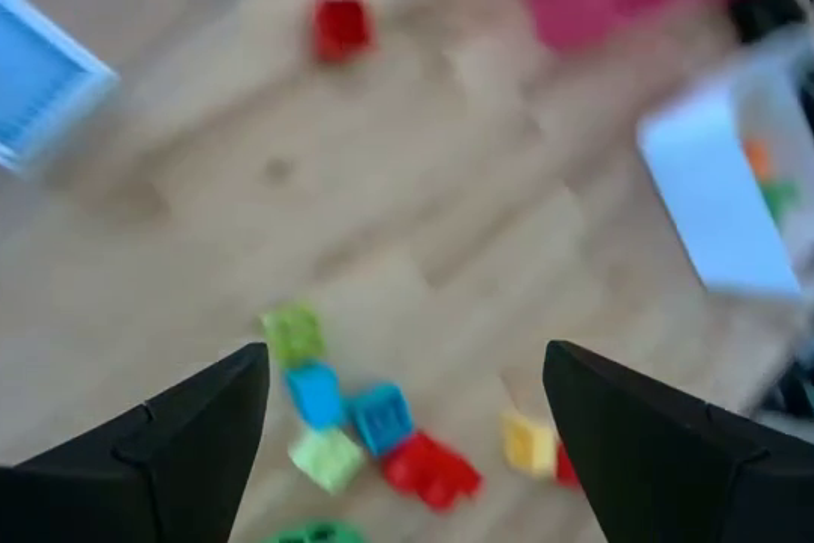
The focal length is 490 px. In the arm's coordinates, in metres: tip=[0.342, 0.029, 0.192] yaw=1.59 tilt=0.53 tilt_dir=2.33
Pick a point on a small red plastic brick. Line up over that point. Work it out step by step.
Small red plastic brick: at (354, 42)
Where the gripper would land: (252, 306)
Offset right in the image ≈ 0.059 m
Offset up in the image ≈ 0.163 m
Image right, in the arm's axes = (cos(yaw), sin(yaw)) = (cos(1.59), sin(1.59)) = (-0.019, 1.000)
Image up, in the arm's axes = (-sin(yaw), cos(yaw)) = (-1.000, -0.019)
Move = offset right × image right + offset up × image up = 0.059 × (-0.019, 1.000) + 0.163 × (-1.000, -0.019) = (-0.164, 0.056) m
New position = tip + move = (0.342, 0.029) + (-0.164, 0.056) = (0.178, 0.085) m
Length of the move = √((-0.164)² + 0.056²) = 0.173 m
Lined up to begin with (within 0.02 m)? 0.173 ≥ 0.02, so no
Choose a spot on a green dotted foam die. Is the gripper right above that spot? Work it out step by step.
Green dotted foam die: at (327, 457)
Where the gripper would land: (252, 306)
Offset right in the image ≈ 0.042 m
Offset up in the image ≈ -0.093 m
Image right, in the arm's axes = (cos(yaw), sin(yaw)) = (cos(1.59), sin(1.59)) = (-0.019, 1.000)
Image up, in the arm's axes = (-sin(yaw), cos(yaw)) = (-1.000, -0.019)
Move = offset right × image right + offset up × image up = 0.042 × (-0.019, 1.000) + (-0.093) × (-1.000, -0.019) = (0.092, 0.044) m
New position = tip + move = (0.342, 0.029) + (0.092, 0.044) = (0.434, 0.073) m
Length of the move = √(0.092² + 0.044²) = 0.102 m
Lined up (within 0.02 m)? 0.102 ≥ 0.02, so no
